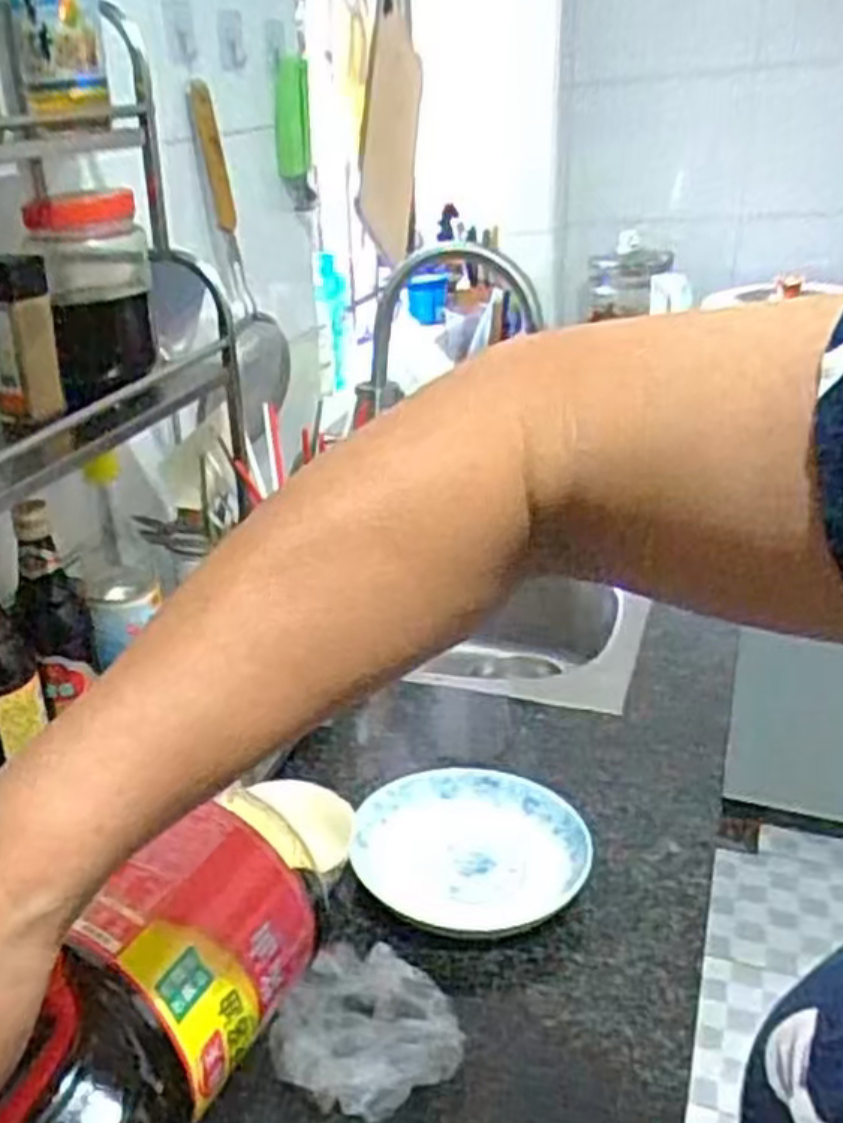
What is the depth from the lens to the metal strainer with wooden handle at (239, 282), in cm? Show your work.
Opposite edges: (203, 80), (272, 439)
True size across the line of sight ≈ 39.9 cm
Apparent size = √((272 - 203)² + (439 - 80)²) = 366 px
Focal length ≈ 1000 px
Distance = focal length · true size / apparent size = 1000 · 39.9 / 366 = 109.0 cm
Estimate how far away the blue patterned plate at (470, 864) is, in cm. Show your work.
Opposite edges: (348, 853), (592, 853)
True size across the line of sight ≈ 18.6 cm
Apparent size = 592 - 348 = 244 px
Distance = focal length · true size / apparent size = 1000 · 18.6 / 244 = 76.2 cm
